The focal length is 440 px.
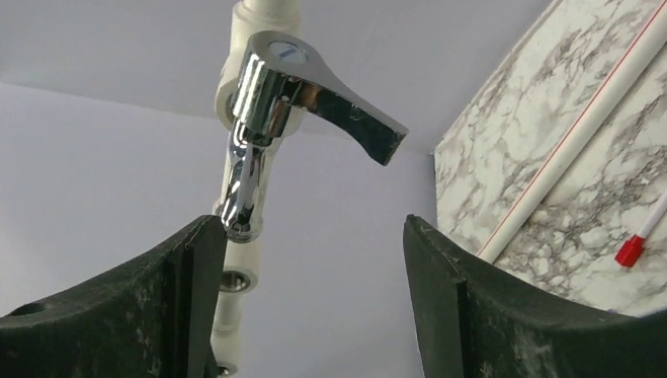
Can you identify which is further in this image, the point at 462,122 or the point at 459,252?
the point at 462,122

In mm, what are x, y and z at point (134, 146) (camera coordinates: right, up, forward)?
(-399, 85, 868)

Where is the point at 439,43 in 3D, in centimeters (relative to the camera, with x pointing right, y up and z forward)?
(17.6, 24.1, 71.7)

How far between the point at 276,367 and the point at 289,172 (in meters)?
0.38

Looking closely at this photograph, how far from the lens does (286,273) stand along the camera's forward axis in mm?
845

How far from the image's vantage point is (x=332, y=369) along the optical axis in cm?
79.4

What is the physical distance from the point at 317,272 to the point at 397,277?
0.16 metres

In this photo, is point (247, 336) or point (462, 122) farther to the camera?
point (462, 122)

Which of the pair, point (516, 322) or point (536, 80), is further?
point (536, 80)

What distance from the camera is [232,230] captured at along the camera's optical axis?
0.18 meters

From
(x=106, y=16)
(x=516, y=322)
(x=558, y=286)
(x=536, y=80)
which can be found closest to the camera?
(x=516, y=322)

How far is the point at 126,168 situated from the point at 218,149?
0.593ft

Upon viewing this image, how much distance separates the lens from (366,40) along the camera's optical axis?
0.72 metres

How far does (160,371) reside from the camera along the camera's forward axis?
0.312ft

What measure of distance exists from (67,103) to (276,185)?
1.492ft

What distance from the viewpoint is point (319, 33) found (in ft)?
2.33

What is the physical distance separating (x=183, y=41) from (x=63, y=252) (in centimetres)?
42.3

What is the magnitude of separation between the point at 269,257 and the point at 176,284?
2.487ft

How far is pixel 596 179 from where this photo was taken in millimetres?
491

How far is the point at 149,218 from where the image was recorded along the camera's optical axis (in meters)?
0.82

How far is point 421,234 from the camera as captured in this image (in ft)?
0.41

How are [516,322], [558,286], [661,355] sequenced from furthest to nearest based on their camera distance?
[558,286] > [516,322] > [661,355]

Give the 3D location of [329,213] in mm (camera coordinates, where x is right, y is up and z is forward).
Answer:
(-9, -50, 916)
